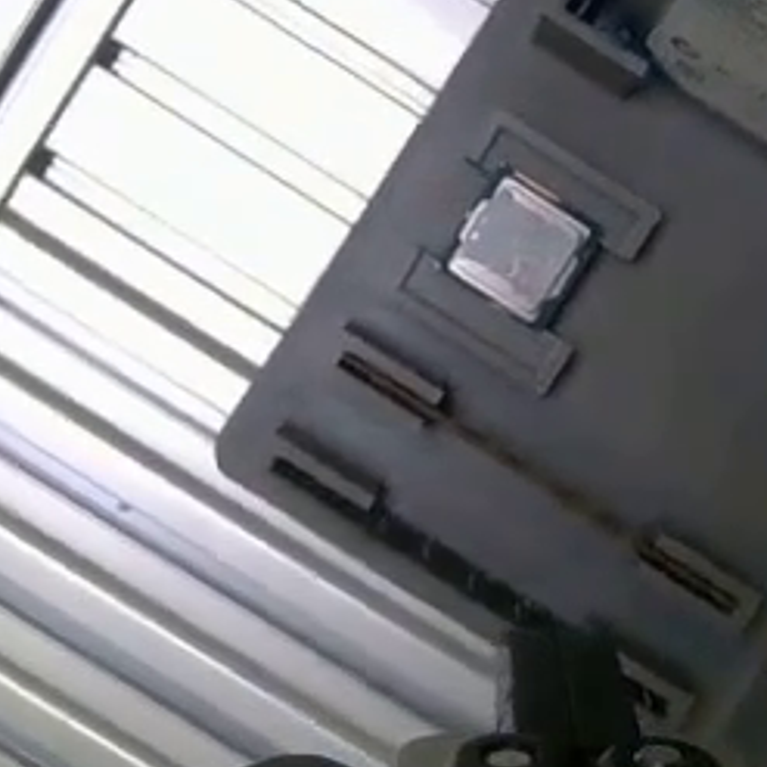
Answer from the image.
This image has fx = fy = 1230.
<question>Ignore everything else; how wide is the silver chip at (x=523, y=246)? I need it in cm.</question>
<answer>3.6 cm, roughly.</answer>
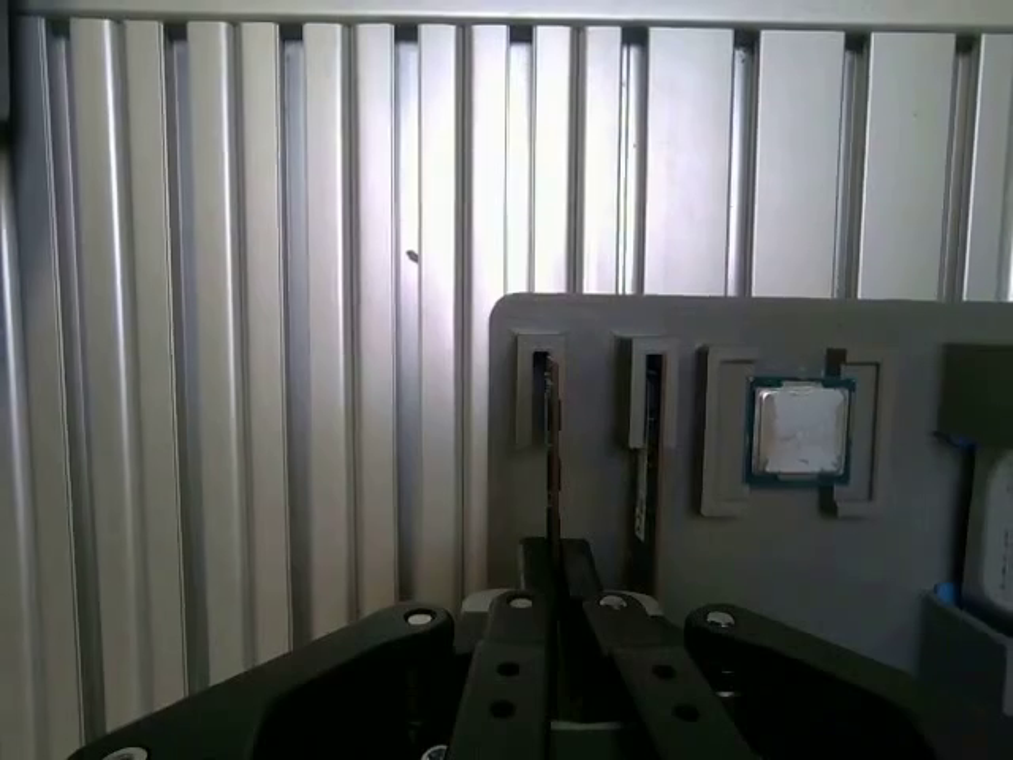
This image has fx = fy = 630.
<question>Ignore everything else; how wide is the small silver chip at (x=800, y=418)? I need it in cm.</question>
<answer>3.2 cm, roughly.</answer>
